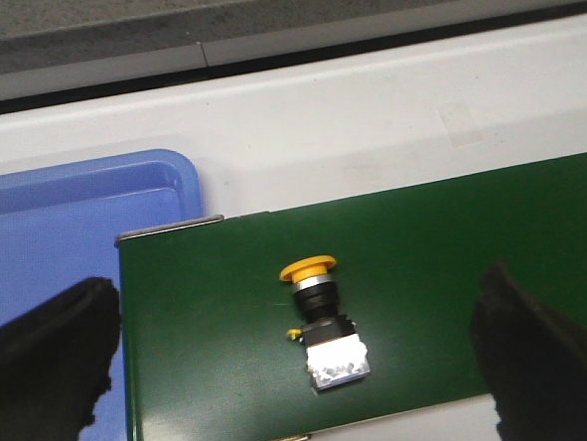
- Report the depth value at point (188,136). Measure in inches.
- Somewhere near 18.1 in.
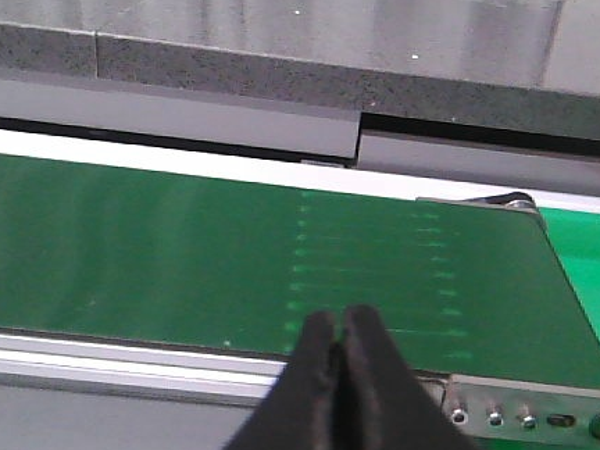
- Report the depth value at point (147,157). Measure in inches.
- Somewhere near 23.0 in.
